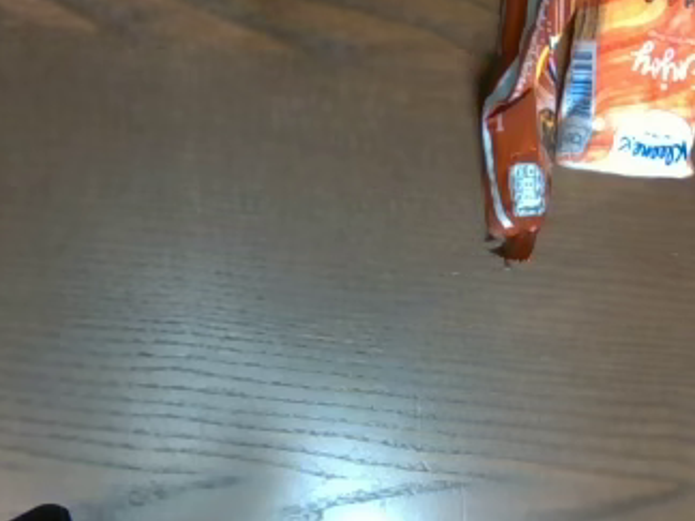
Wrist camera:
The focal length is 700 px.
I'd like to know the distance between pixel (638, 204) and pixel (76, 309).
Options: 24.2 cm | 13.2 cm
=> 24.2 cm
Tell me the distance from the viewpoint to pixel (324, 350).
Options: 18.9 cm | 30.2 cm | 7.4 cm | 11.8 cm
=> 30.2 cm
Give me the direct distance from pixel (264, 43) to pixel (22, 326).
Options: 15.0 cm | 26.7 cm
=> 15.0 cm
What's the depth of pixel (282, 168) in this frame?
Options: 28.8 cm | 19.9 cm | 13.8 cm
=> 28.8 cm
depth from camera for pixel (264, 43)
Options: 55.5 cm | 39.4 cm | 27.9 cm
=> 27.9 cm
how far away is pixel (503, 97) from the camera in this shot
Options: 61.6 cm | 25.8 cm | 39.9 cm
=> 25.8 cm
